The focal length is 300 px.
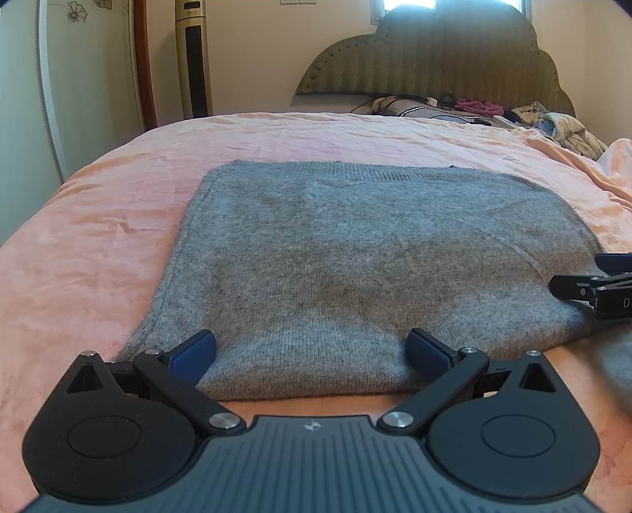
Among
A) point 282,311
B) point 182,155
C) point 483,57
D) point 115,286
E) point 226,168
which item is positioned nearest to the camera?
point 282,311

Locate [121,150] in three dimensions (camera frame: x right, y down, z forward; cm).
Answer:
(-36.2, -21.6, 44.8)

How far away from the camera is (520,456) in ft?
0.128

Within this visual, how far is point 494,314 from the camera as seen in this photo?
0.143m

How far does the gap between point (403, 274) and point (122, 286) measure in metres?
0.183

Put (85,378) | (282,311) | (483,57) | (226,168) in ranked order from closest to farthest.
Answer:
(85,378) < (282,311) < (226,168) < (483,57)

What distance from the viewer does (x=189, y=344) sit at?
0.110 meters

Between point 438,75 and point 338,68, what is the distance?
1.717 ft

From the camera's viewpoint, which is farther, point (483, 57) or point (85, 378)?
point (483, 57)

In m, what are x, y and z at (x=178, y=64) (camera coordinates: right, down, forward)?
(-0.533, -0.798, 0.896)

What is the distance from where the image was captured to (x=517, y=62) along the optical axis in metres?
1.095

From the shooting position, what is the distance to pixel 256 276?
17.0cm

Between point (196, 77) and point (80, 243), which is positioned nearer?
point (80, 243)

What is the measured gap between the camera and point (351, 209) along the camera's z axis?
216mm

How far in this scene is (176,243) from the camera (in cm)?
18.8

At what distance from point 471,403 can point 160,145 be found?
0.548 meters

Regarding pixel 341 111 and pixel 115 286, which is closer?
pixel 115 286

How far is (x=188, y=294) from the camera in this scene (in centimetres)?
15.6

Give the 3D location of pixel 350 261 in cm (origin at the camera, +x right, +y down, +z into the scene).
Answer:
(2.3, -0.2, 17.3)

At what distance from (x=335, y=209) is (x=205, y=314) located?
0.120 m

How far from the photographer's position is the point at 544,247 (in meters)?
0.187

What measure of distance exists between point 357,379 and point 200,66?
4.050 ft

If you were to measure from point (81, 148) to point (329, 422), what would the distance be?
3.457ft
